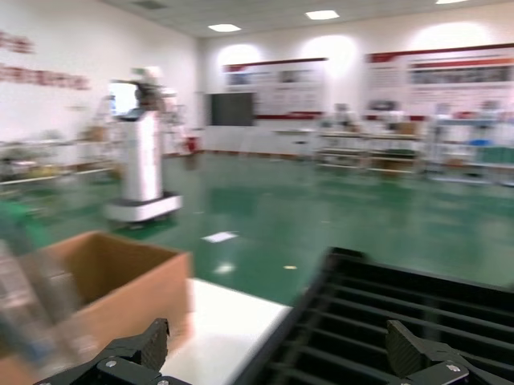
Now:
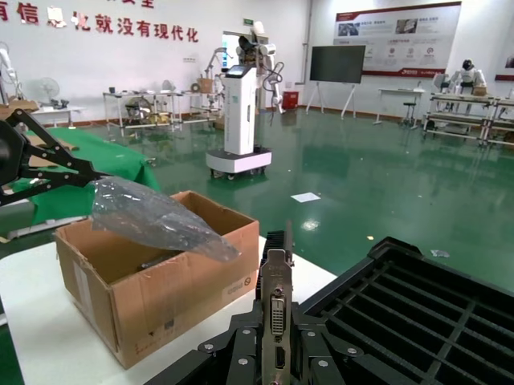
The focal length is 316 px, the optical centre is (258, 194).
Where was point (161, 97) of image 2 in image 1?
[41, 148]
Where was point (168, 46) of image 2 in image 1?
[48, 94]
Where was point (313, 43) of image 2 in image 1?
[207, 91]
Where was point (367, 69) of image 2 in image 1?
[259, 113]
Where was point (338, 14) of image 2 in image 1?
[227, 66]
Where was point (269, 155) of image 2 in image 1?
[177, 198]
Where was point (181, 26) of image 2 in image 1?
[63, 74]
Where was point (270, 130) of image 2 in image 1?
[173, 175]
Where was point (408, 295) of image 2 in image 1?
[371, 305]
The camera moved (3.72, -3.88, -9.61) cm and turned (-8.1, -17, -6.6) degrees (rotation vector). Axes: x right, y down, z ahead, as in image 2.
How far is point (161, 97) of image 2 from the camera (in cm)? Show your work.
In image 1: (41, 148)
Lens distortion: small
Corrected for the turn = (41, 148) rotated by (8.1, 17, 6.6) degrees = (162, 93)
Shift in y = 93 - 97 = -4 px, too small to triangulate
Estimated depth ≈ 639.7 cm
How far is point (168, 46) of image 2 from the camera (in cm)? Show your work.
In image 1: (48, 94)
Lens distortion: small
Corrected for the turn = (48, 94) rotated by (8.1, 17, 6.6) degrees = (170, 42)
Shift in y = 42 - 46 = -4 px, too small to triangulate
Estimated depth ≈ 646.5 cm
